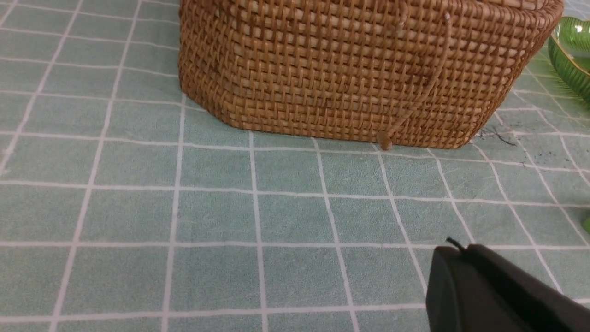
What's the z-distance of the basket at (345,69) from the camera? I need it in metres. 0.278 metres.
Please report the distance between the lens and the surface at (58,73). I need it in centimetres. 32.3 centimetres.
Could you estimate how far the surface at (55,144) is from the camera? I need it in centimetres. 27.3 centimetres.
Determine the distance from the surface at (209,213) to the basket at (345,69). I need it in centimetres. 13.0 centimetres.
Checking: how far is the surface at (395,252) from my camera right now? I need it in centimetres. 27.6 centimetres.
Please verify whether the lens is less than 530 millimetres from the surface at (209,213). Yes.
